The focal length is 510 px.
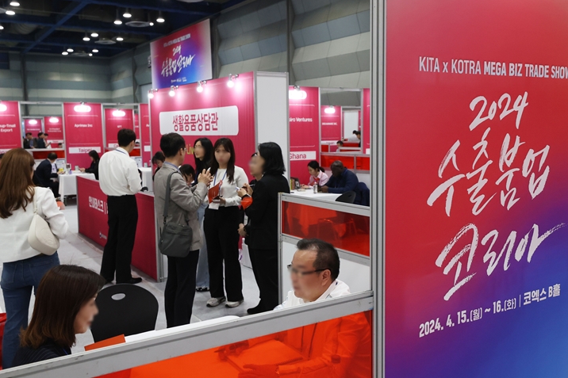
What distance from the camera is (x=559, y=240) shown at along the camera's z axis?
2.02 metres

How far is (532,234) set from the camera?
1.93m

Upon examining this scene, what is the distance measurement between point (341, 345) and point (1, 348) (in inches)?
94.2

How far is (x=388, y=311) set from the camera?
5.37ft

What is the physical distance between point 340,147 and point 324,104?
3.95 feet

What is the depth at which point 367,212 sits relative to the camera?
8.86ft

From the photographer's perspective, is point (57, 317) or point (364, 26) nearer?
point (57, 317)

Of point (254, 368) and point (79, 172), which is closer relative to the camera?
point (254, 368)

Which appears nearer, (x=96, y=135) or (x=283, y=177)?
(x=283, y=177)

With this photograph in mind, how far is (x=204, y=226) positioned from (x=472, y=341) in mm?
3040

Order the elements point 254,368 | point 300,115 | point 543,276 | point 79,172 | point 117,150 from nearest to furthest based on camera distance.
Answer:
point 254,368 → point 543,276 → point 117,150 → point 300,115 → point 79,172

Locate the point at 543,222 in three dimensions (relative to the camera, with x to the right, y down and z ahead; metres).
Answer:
(0.99, 0.13, 1.96)

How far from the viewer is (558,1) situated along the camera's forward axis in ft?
6.25

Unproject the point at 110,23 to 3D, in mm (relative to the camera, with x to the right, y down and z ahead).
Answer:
(-5306, -5074, 15705)

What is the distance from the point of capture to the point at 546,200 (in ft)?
6.42

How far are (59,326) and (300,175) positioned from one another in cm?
779

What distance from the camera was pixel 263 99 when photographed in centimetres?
595

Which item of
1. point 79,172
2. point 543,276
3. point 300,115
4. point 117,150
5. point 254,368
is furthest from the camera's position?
point 79,172

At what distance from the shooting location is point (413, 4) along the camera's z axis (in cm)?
157

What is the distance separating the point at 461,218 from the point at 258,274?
246 centimetres

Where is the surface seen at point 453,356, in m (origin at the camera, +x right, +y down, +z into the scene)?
(0.59, 0.59, 1.79)

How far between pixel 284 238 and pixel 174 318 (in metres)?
1.03

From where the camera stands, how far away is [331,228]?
304 centimetres
